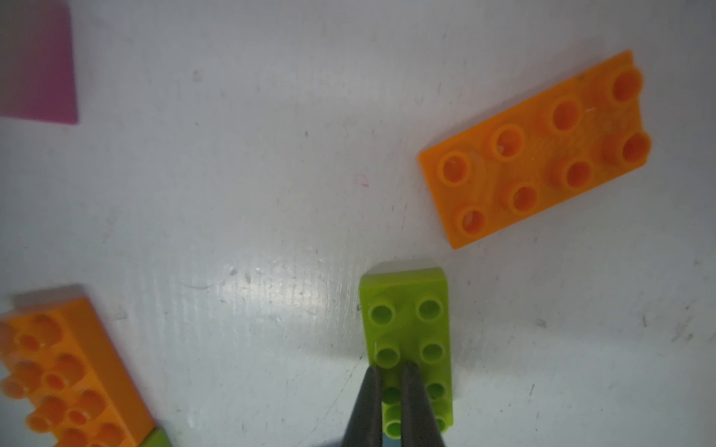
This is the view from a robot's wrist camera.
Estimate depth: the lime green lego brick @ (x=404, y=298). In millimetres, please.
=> It's 90 mm away.
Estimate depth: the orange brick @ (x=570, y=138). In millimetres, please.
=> It's 76 mm away.
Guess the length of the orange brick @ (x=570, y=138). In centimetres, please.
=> Around 6.7 cm long.
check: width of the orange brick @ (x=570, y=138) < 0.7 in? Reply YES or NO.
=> NO
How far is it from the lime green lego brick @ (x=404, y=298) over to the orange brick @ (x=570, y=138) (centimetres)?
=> I'd say 7.0 cm.
